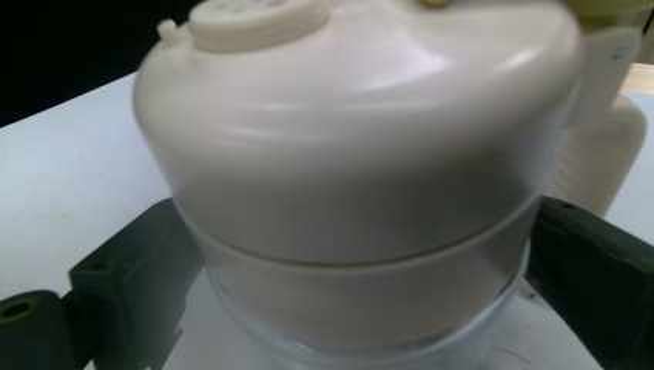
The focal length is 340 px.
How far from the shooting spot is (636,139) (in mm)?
83

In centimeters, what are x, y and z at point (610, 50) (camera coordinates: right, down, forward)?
(5.5, -2.6, 6.5)

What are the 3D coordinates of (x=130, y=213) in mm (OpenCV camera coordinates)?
(-121, 18, 206)

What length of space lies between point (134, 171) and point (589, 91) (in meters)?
0.256

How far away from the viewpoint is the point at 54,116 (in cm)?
33.4

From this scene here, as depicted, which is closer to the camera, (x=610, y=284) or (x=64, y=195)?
(x=610, y=284)

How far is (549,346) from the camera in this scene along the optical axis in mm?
118

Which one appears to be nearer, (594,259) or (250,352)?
(594,259)

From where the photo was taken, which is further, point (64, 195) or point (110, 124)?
point (110, 124)

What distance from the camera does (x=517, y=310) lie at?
0.424 feet

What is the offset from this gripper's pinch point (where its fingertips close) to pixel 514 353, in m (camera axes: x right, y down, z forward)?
(0.058, 0.054, 0.006)

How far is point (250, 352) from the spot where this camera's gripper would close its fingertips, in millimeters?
72

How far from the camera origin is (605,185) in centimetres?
9.6

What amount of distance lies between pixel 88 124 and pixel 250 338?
0.931ft

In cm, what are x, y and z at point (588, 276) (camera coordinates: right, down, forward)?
(5.0, 1.8, 6.4)

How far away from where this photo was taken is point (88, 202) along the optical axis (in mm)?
220

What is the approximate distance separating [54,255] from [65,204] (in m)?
0.048

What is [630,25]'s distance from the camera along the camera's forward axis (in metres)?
0.064

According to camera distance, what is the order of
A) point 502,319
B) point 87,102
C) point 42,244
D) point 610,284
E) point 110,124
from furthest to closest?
point 87,102, point 110,124, point 42,244, point 502,319, point 610,284

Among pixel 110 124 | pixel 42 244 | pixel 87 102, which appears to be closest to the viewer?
pixel 42 244

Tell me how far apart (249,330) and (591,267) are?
0.394ft

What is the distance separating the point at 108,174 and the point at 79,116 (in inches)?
5.27

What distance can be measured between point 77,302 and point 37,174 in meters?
0.270

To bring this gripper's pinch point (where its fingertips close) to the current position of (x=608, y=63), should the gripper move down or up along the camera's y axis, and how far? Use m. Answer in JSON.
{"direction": "up", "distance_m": 0.031}

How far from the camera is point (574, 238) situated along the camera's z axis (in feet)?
0.218

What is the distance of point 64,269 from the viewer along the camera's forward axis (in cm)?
17.9

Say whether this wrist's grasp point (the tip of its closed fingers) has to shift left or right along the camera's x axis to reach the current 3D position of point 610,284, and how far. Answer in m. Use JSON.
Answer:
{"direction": "right", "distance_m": 0.043}
